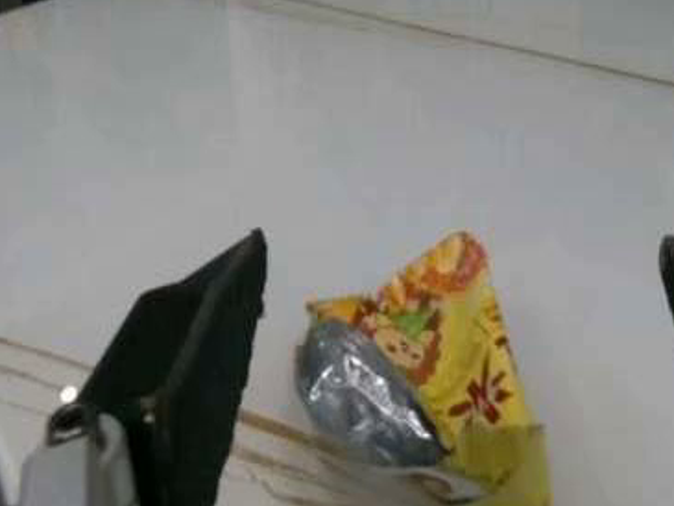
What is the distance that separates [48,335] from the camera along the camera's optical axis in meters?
0.27

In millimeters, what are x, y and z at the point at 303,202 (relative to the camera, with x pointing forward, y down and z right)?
(314, -20, -16)

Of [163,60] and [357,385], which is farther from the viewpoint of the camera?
[163,60]

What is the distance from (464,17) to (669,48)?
0.519 ft

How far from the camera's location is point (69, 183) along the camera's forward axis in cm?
35.7

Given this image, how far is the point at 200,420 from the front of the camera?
97mm

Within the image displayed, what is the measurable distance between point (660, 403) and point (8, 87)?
0.47 metres

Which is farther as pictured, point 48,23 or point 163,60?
point 48,23

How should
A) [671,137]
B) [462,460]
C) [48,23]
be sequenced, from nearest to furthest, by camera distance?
[462,460]
[671,137]
[48,23]

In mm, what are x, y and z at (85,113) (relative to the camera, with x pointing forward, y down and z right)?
(422, -71, -167)

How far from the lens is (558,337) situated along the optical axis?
0.22 meters

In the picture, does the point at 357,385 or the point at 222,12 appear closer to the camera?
the point at 357,385

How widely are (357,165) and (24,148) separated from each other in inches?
8.46

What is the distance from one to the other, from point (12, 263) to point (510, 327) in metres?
0.24

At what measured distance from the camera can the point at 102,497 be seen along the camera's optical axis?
3.03 inches

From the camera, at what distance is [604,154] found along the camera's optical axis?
311mm

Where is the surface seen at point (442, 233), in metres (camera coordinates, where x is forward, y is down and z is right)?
(0.280, -0.007, 0.051)

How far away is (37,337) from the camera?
0.27m

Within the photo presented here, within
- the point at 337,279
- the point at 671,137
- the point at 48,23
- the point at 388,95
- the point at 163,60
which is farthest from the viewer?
the point at 48,23

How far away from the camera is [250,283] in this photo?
12.2cm

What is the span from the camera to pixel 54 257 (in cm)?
30.6

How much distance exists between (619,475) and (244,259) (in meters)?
0.13

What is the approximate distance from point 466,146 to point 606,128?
8.2 cm
